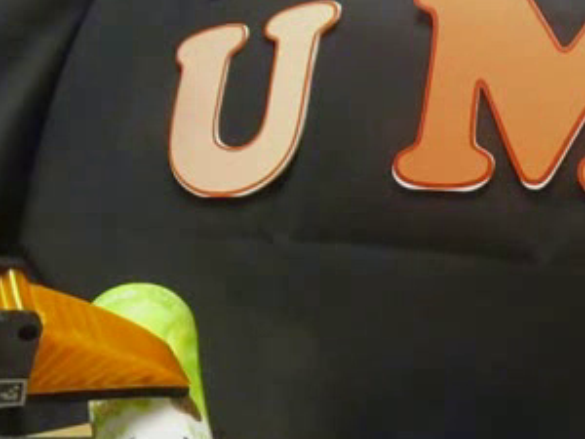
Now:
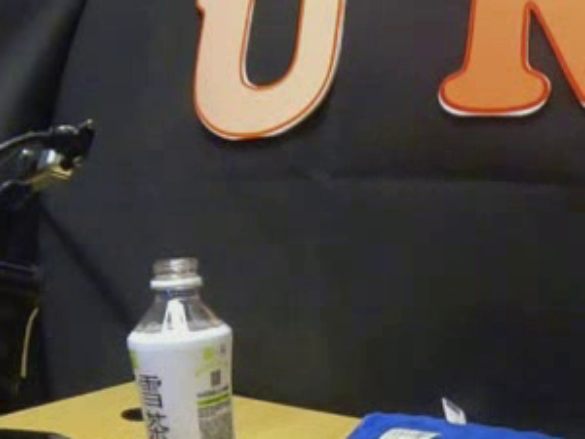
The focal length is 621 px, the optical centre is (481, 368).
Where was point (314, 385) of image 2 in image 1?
[270, 434]
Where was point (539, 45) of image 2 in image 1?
[486, 123]
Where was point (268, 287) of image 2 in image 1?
[230, 341]
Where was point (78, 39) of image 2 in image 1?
[64, 82]
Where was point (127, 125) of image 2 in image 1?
[107, 173]
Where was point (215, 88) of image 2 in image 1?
[189, 145]
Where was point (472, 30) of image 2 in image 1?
[427, 105]
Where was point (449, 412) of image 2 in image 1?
out of view
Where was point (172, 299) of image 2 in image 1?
moved
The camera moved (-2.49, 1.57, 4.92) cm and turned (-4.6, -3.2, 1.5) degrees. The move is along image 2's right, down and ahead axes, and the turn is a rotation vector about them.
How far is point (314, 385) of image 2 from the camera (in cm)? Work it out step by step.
Match in image 1: (270, 434)
Lens distortion: too large to triangulate
Depth ≈ 69.1 cm
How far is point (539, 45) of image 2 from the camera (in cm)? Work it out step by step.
Match in image 1: (486, 123)
Lens distortion: too large to triangulate
Depth ≈ 50.6 cm
